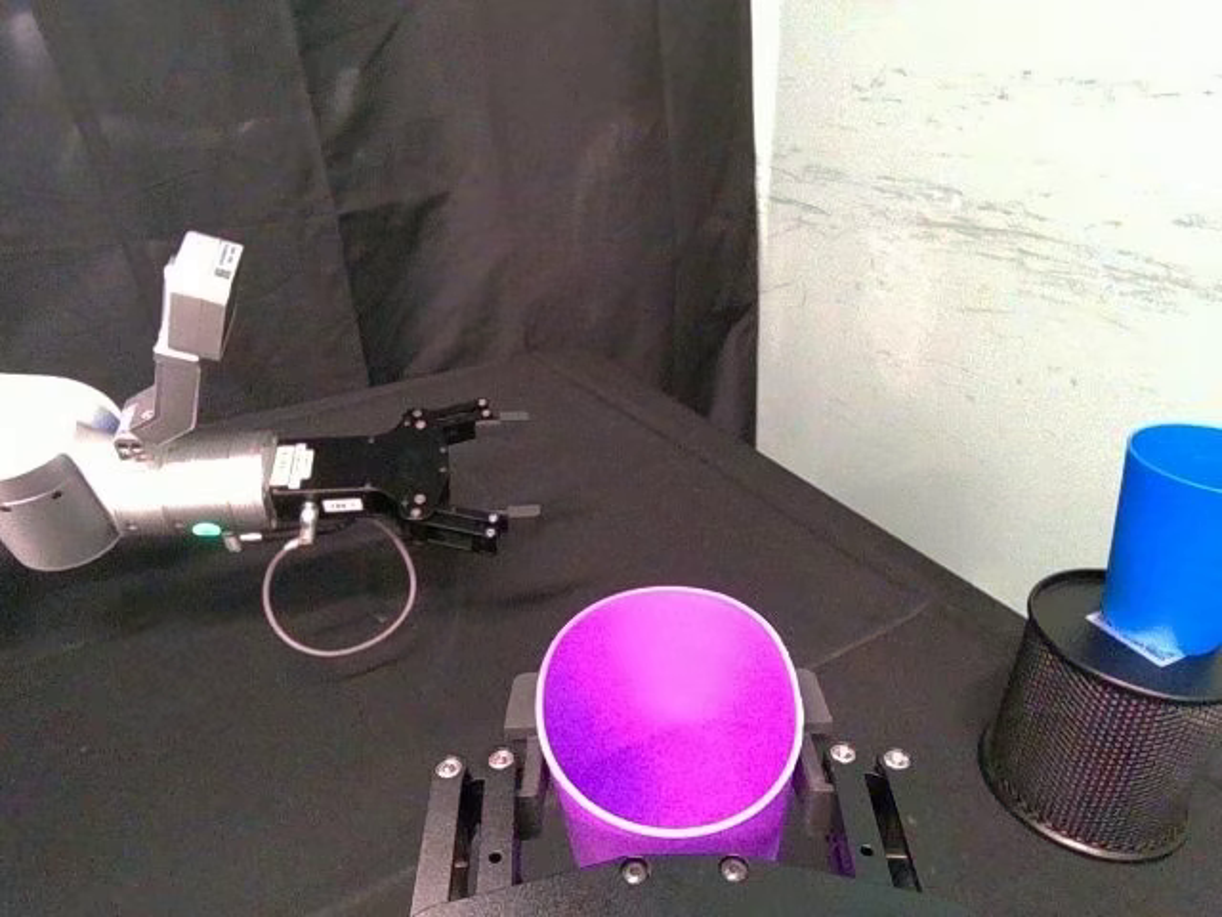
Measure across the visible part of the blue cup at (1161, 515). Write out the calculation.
True size ≈ 9.3 cm
Opposite edges: (1161, 426), (1161, 648)
Apparent size = 648 - 426 = 222 px
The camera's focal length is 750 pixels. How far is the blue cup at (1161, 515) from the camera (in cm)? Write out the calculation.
Depth = focal length · true size / apparent size = 750 · 9.3 / 222 = 31.4 cm
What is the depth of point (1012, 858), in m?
0.332
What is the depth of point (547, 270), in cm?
88.5
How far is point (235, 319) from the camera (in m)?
0.763
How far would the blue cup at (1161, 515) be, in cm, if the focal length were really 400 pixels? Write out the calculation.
Depth = focal length · true size / apparent size = 400 · 9.3 / 222 = 16.8 cm
